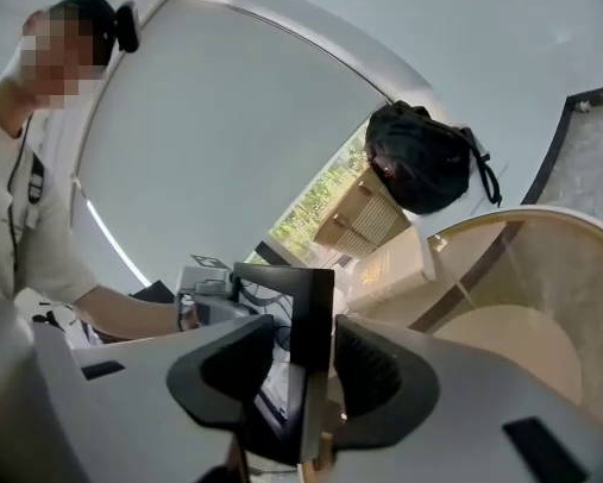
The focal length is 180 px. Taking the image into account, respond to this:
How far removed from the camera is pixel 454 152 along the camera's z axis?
38.3cm

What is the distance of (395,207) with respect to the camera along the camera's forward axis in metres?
0.610

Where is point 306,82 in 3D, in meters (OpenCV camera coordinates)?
(0.020, -0.707, 0.633)

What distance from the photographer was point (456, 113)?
41.1 centimetres

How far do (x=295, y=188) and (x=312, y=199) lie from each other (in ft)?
0.991

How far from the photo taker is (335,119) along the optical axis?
26.34 inches

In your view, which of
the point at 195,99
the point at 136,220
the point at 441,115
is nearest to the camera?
the point at 441,115

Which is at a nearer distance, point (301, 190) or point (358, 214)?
point (358, 214)

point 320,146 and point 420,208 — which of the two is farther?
point 320,146

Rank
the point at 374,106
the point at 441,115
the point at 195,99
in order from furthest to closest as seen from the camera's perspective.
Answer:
the point at 195,99 → the point at 374,106 → the point at 441,115

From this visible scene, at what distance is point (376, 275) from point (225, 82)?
3.502ft

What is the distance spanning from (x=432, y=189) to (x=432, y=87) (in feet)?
1.211

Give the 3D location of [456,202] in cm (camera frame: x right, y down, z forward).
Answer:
(52.3, -12.1, 48.9)

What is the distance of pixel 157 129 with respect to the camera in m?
0.779

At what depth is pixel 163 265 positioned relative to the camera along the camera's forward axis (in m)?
1.031

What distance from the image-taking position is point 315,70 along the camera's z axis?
610 mm

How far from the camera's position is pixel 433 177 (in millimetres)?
423

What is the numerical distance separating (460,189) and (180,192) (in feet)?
4.128

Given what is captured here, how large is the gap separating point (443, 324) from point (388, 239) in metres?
0.338

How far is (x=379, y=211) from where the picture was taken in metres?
0.604

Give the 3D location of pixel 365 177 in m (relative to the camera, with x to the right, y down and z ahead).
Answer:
(0.227, -0.222, 0.590)

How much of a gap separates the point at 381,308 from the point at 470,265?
0.236m

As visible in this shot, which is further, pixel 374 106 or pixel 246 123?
pixel 246 123
